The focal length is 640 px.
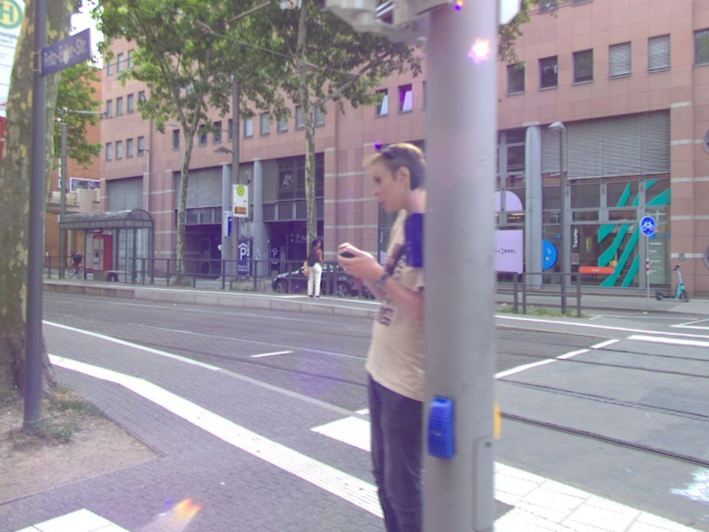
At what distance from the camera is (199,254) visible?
44.1 metres

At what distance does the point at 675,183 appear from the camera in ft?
79.2

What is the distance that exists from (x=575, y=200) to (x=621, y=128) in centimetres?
320

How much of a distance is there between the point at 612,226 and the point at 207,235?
2780cm

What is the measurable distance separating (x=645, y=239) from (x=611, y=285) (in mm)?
2117

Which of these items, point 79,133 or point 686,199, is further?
point 79,133

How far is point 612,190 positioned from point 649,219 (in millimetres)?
4863

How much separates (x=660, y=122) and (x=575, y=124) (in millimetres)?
3122

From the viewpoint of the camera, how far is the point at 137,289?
21311 millimetres

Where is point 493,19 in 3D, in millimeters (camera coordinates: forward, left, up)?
(2091, -449, 780)

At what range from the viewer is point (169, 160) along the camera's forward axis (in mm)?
42180

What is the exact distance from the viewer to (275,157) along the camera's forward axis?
36.3 metres

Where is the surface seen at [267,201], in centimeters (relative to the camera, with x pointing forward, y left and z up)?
(3705, 511, 368)

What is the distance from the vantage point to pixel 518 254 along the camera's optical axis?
2809 centimetres

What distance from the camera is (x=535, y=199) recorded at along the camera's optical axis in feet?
89.8

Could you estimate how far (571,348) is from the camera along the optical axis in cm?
1087

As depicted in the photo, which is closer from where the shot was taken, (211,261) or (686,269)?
(686,269)

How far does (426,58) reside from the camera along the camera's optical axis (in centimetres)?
221

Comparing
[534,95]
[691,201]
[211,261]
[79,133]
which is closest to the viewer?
[691,201]

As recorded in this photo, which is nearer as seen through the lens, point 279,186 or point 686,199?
point 686,199

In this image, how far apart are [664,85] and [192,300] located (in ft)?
61.4

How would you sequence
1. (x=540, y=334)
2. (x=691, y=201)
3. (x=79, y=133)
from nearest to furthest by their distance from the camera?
(x=540, y=334) → (x=691, y=201) → (x=79, y=133)

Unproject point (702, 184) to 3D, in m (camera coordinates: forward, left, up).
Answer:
(23.78, -12.42, 2.84)
